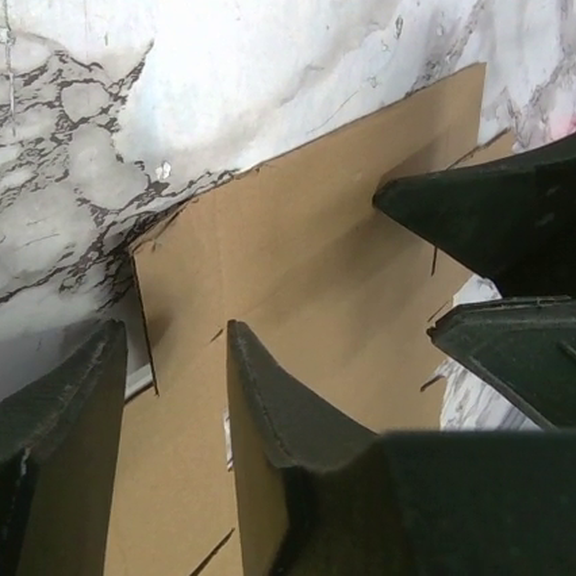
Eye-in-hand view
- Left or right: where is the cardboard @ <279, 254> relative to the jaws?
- Right
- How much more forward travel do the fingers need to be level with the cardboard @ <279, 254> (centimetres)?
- Roughly 4.9 centimetres
